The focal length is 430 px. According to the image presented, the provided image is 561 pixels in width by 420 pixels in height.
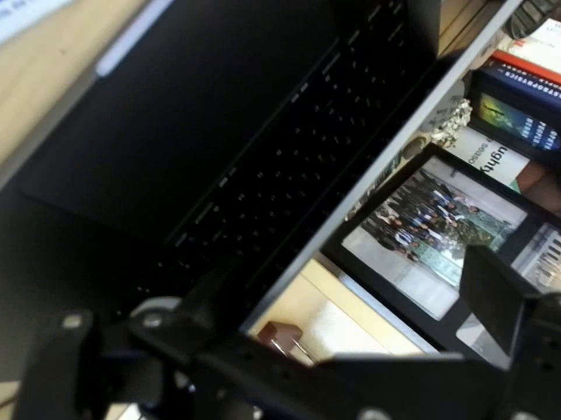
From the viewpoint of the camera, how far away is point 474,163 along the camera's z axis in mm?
556

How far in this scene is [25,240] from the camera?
174mm

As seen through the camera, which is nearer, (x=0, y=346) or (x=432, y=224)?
(x=0, y=346)

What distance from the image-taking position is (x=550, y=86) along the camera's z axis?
42.4 centimetres

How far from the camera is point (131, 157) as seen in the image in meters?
0.188

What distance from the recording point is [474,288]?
15.2cm

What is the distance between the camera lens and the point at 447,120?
0.485m

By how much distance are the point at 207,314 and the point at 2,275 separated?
0.386ft

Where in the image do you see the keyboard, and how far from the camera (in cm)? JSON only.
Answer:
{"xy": [308, 128], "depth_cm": 28.4}

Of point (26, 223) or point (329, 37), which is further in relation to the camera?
point (329, 37)

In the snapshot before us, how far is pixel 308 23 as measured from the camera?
0.219 meters

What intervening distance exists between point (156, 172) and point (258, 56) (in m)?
0.074

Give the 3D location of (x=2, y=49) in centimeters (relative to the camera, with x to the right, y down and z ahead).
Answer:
(-8.9, -5.1, 13.4)

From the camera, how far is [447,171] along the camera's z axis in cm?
48.5

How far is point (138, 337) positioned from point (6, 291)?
11.1 centimetres

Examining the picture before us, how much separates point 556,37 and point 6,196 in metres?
0.492

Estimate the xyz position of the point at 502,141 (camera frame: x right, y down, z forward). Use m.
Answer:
(0.270, -0.084, 0.534)

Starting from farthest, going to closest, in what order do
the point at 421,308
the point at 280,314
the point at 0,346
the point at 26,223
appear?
the point at 280,314 > the point at 421,308 > the point at 0,346 > the point at 26,223
